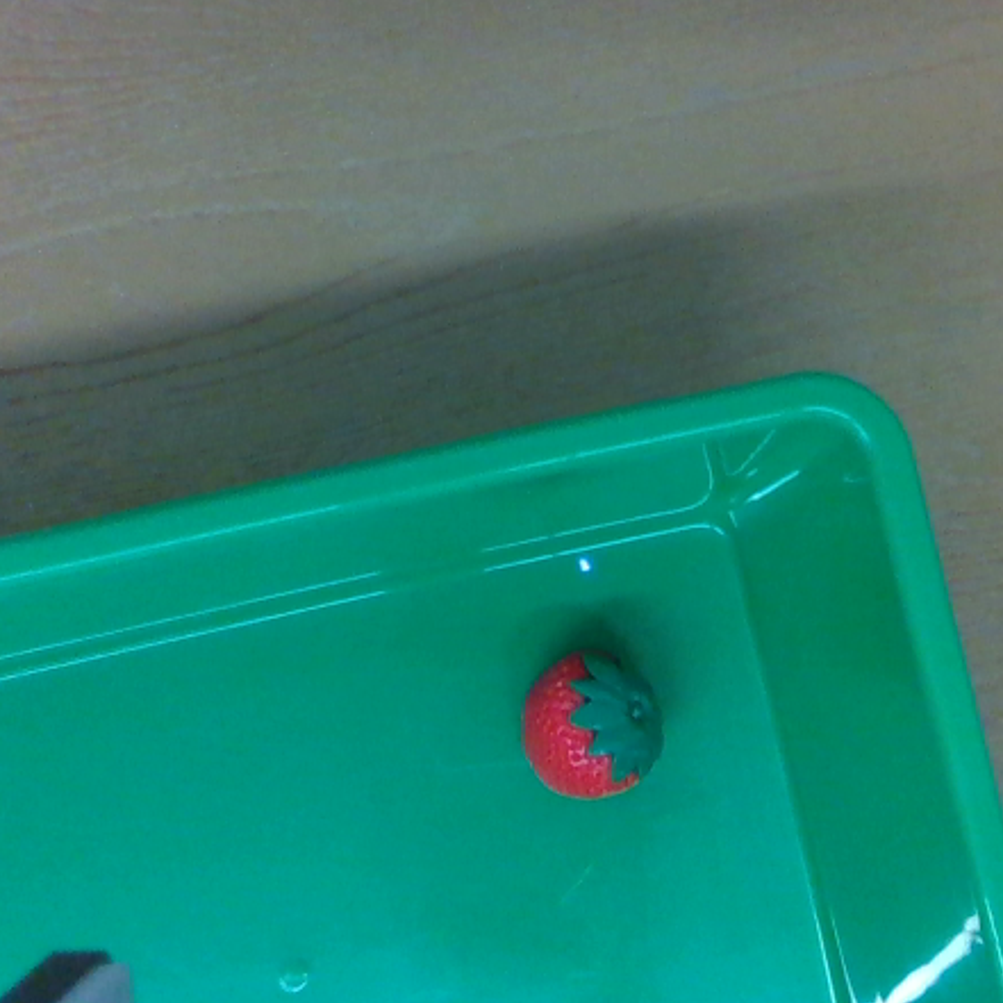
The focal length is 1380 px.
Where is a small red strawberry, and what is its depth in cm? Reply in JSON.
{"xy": [592, 715], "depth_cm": 42.3}
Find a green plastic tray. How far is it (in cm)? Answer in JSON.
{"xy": [199, 738], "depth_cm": 45.6}
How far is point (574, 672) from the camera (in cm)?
43.3
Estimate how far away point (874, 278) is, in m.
0.48
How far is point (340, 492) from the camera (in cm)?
34.1
